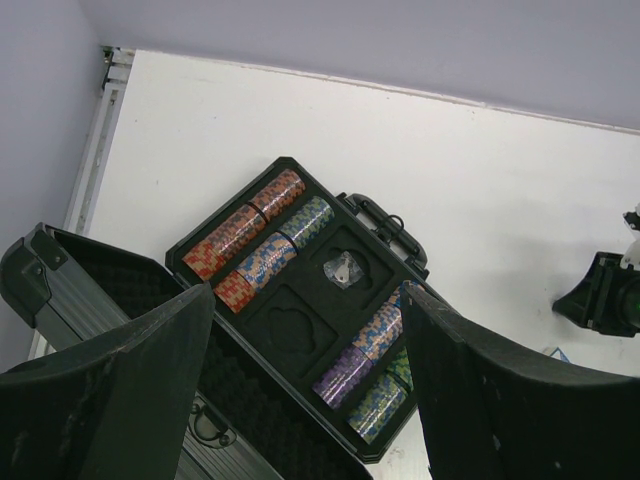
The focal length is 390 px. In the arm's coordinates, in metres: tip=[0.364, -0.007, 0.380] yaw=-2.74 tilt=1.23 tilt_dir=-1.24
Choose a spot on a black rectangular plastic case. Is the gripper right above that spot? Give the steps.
Black rectangular plastic case: pixel (261, 424)
Going straight down, the gripper lands at: (265, 354)
Error right in the picture: about -0.004 m
Error up in the picture: about -0.067 m
Picture right, in the arm's axes = (cos(yaw), sin(yaw)) = (cos(-2.74), sin(-2.74)) = (-0.920, -0.391)
Picture up, in the arm's axes = (-sin(yaw), cos(yaw)) = (0.391, -0.920)
Move = error right * picture right + error up * picture up = -0.004 * (-0.920, -0.391) + (-0.067) * (0.391, -0.920) = (-0.023, 0.063) m
Goal = tip + move = (0.364, -0.007) + (-0.023, 0.063) = (0.341, 0.056) m
Distance to move = sqrt((-0.023)^2 + 0.063^2) = 0.067 m
Lined up (within 0.02 m)? 0.067 >= 0.02, so no
